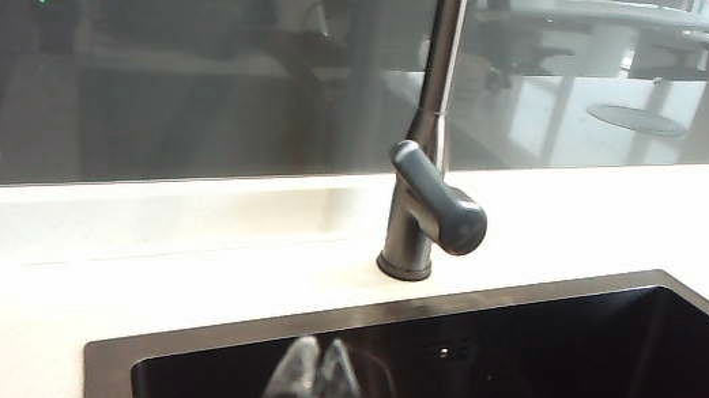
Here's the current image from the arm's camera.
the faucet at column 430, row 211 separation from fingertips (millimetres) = 346
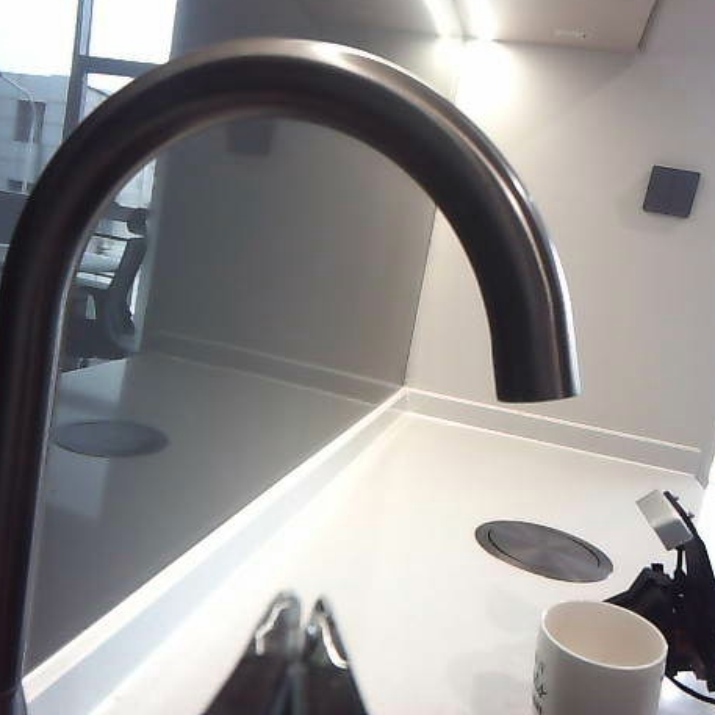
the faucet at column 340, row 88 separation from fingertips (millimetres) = 157
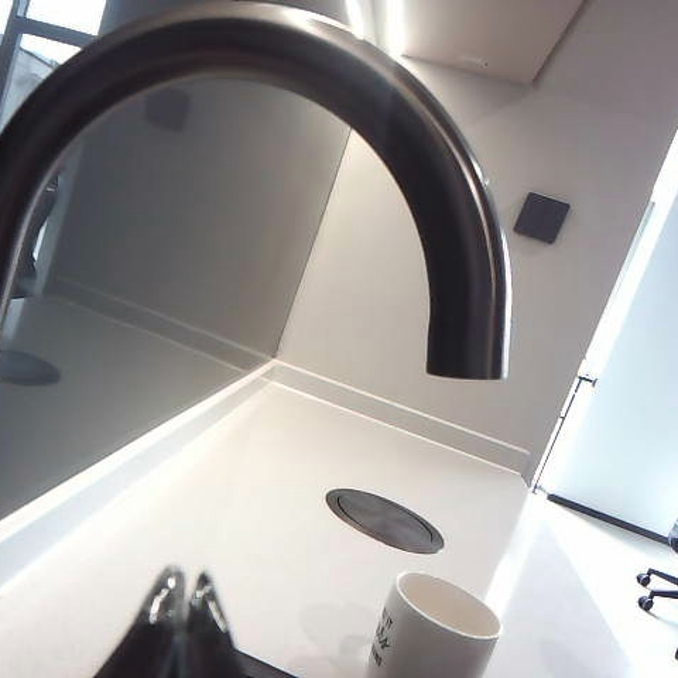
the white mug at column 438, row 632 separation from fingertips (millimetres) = 447
